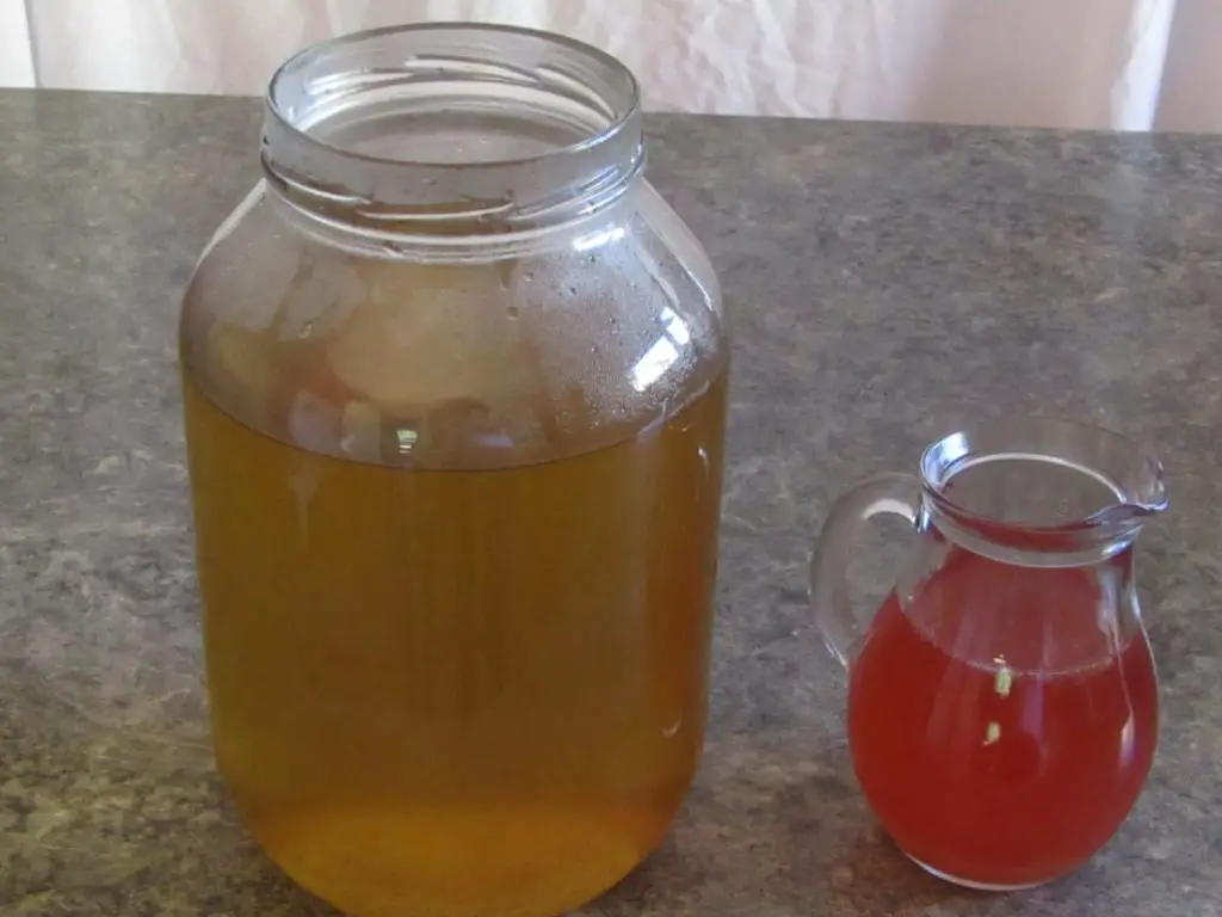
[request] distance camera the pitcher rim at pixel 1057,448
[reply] Maybe 0.761 meters.
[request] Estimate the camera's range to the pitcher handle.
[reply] The camera is 0.777 meters from the pitcher handle.
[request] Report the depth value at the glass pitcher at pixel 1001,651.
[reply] The glass pitcher at pixel 1001,651 sits about 0.722 meters away.
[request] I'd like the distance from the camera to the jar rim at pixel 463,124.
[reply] The depth is 0.745 meters.
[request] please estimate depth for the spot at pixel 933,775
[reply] 0.731 meters, roughly.
